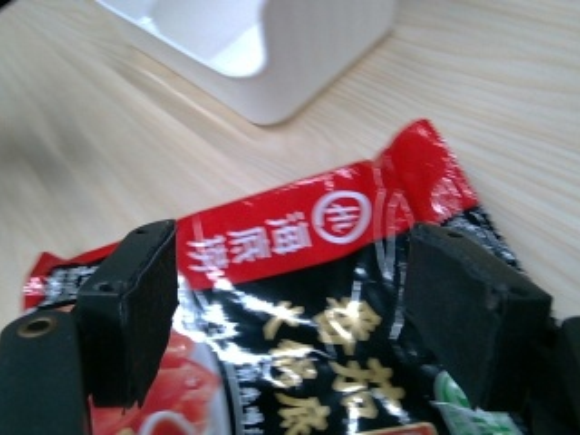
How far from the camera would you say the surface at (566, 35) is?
The camera is 24.9cm from the surface at (566, 35).
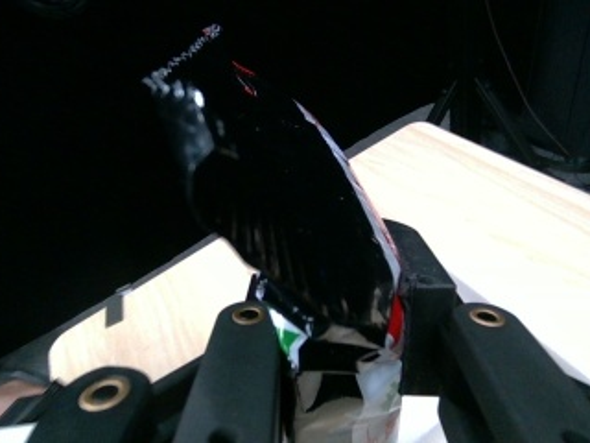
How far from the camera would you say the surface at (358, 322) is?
The camera is 6.7cm from the surface at (358, 322).
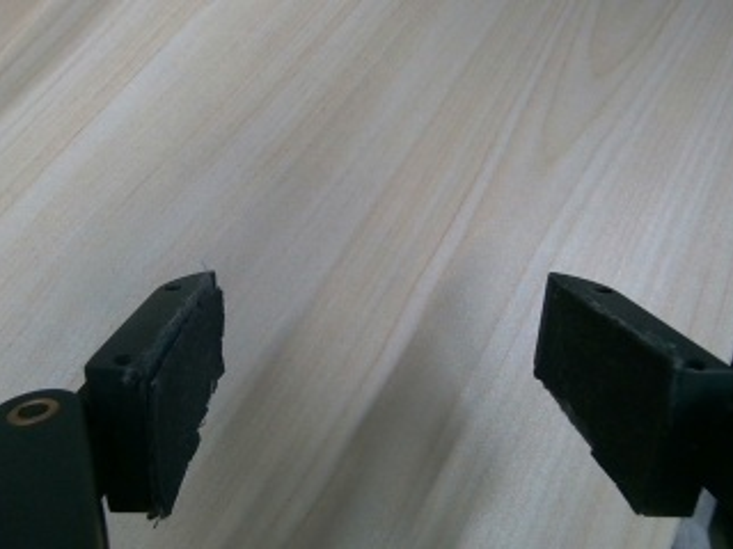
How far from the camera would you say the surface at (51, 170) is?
The camera is 13.6cm from the surface at (51, 170).
